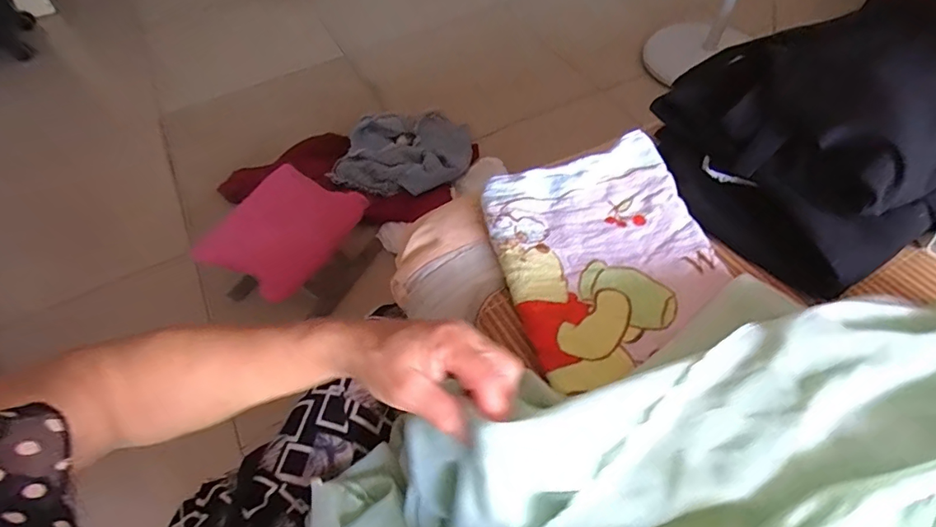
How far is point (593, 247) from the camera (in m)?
0.444
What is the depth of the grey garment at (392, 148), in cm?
120.9
